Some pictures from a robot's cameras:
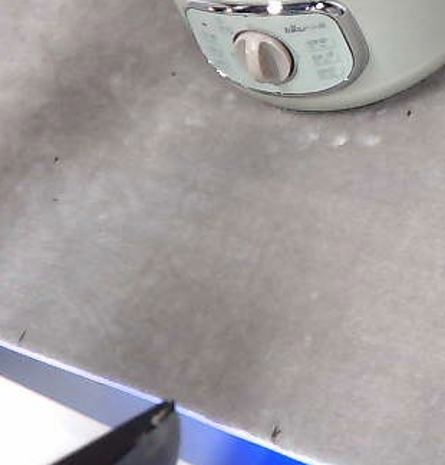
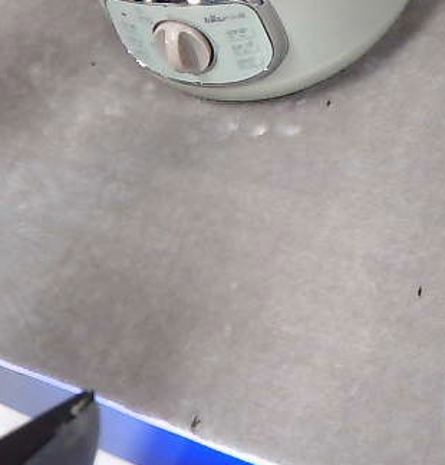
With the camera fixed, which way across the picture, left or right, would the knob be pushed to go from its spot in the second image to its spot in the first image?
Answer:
right
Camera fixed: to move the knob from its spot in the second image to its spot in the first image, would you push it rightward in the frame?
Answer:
yes
